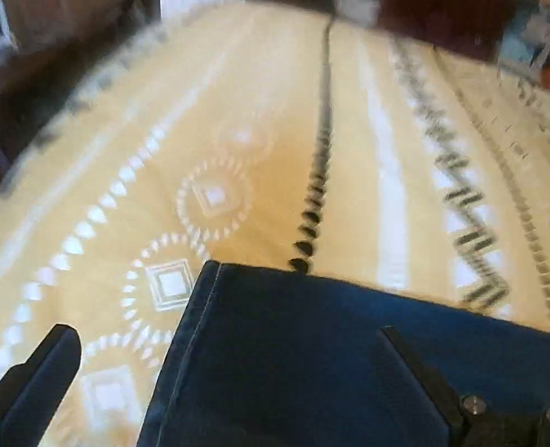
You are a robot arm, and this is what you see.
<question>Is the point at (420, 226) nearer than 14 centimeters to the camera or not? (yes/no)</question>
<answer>No</answer>
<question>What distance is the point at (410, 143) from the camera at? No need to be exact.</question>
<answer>The camera is 45 centimeters from the point at (410, 143).</answer>
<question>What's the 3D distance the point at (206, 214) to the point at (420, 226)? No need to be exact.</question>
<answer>Best guess: 22 centimeters.</answer>
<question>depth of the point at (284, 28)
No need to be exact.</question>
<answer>Somewhere near 71 centimeters.</answer>
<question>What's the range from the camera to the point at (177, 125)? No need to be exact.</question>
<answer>Estimated at 37 centimeters.</answer>
